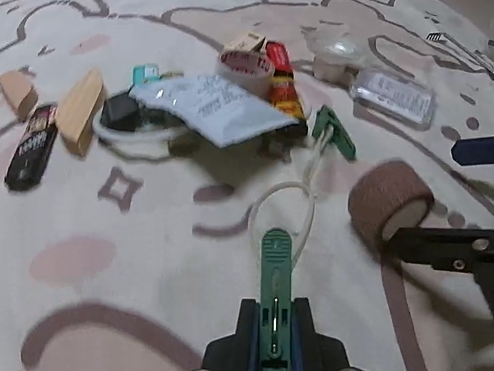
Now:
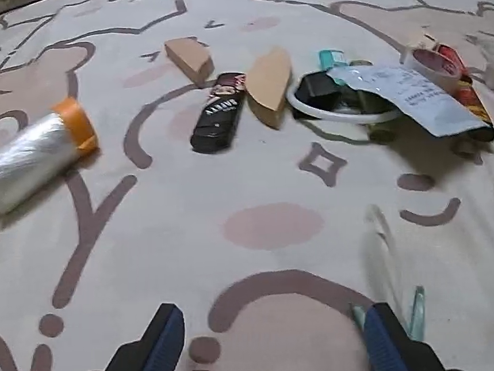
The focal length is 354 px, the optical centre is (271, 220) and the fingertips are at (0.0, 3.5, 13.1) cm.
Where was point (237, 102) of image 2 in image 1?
[48, 135]
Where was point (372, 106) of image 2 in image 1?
[171, 120]
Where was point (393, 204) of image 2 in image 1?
[186, 220]
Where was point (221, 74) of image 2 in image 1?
[38, 107]
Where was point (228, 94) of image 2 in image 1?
[40, 129]
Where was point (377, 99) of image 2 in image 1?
[170, 115]
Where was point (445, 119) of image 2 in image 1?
[239, 125]
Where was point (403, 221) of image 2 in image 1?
[195, 237]
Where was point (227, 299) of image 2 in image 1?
[34, 336]
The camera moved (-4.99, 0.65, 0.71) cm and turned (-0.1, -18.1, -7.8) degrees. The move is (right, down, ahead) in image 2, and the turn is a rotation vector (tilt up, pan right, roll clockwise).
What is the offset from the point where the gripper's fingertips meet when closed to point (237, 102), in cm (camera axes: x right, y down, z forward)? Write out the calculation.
Match in image 1: (48, 135)
Lens distortion: too large to triangulate
Estimated depth ≈ 22.8 cm
Right of the camera ≈ -2.3 cm
Down from the camera ≈ -7.9 cm
Offset = (right, down, depth) - fingertips = (-2.3, -7.9, 22.8) - (0.0, 3.5, 13.1) = (-2.3, -11.4, 9.7) cm
Would closing now pinch that exact spot? no
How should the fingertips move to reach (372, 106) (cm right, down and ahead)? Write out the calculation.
Match in image 1: (171, 120)
Lens distortion: too large to triangulate
Estimated depth ≈ 21.5 cm
Right of the camera ≈ 6.6 cm
Down from the camera ≈ -7.4 cm
Offset = (right, down, depth) - fingertips = (6.6, -7.4, 21.5) - (0.0, 3.5, 13.1) = (6.6, -10.9, 8.4) cm
Would closing now pinch that exact spot? no
